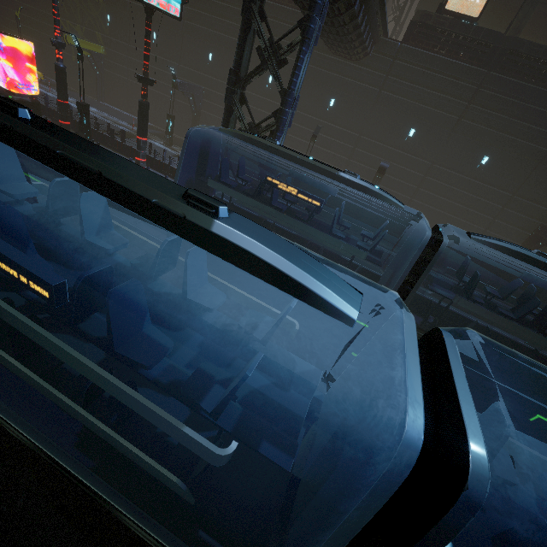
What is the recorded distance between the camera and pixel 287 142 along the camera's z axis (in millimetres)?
24266

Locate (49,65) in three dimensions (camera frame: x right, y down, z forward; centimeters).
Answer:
(-2523, -2349, 3088)

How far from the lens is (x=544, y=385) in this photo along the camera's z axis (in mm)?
8016

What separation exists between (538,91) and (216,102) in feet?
78.2

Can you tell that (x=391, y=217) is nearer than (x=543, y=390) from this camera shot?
No

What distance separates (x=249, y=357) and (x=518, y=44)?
85.4 ft

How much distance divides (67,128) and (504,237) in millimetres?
32125

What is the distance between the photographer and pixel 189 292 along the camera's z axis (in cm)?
395

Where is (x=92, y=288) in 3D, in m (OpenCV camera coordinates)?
(-1.99, 0.16, 3.01)

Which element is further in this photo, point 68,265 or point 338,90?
point 338,90

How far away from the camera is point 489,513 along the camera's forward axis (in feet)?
10.7

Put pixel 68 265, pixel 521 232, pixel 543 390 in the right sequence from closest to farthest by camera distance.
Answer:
pixel 68 265
pixel 543 390
pixel 521 232

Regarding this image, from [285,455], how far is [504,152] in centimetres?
2522

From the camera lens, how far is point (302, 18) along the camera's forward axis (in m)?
9.84

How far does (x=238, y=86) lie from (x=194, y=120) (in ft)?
55.1

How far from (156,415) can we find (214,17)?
30.2 meters

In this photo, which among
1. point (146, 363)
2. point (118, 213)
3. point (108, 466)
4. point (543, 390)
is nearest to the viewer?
point (146, 363)

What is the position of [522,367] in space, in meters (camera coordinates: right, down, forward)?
(6.89, 2.61, 7.57)

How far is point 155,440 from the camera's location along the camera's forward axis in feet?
14.1

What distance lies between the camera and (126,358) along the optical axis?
2.94 metres

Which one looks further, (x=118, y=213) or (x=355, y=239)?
(x=118, y=213)

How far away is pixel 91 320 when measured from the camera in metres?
3.50

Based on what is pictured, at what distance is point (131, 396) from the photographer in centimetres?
264
